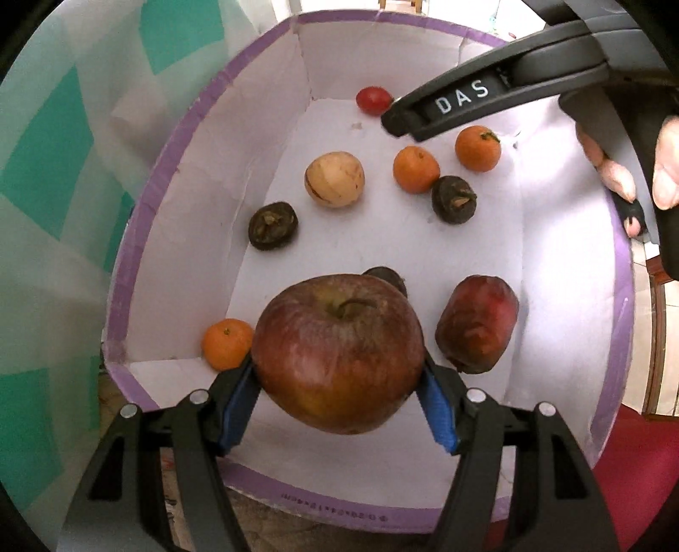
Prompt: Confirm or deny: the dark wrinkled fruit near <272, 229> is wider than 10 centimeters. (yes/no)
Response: no

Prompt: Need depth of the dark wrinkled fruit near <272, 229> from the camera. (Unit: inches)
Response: 7.7 inches

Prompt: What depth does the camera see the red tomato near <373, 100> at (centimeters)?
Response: 21.5 centimeters

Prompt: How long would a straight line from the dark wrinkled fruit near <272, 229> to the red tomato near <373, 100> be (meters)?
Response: 0.165 meters

